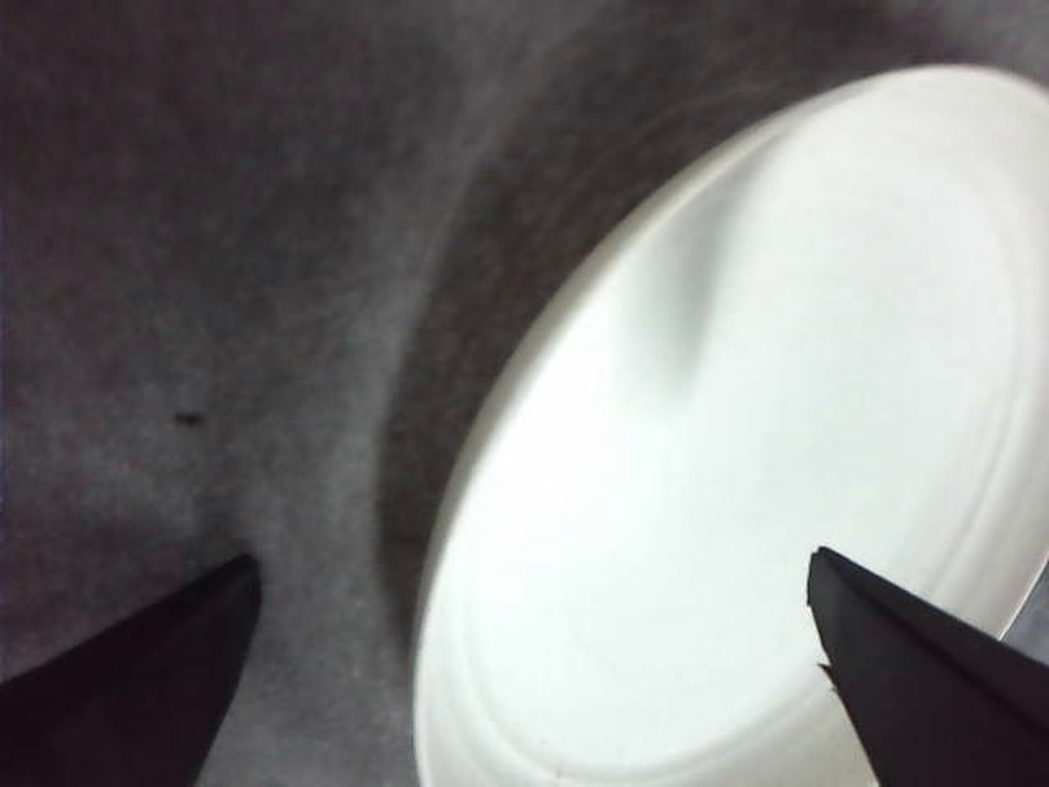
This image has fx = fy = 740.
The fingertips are 2.7 centimetres off the table.
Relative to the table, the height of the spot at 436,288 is 0.0 centimetres.
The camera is 11.5 centimetres above the table.
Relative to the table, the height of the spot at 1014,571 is 1.8 centimetres.
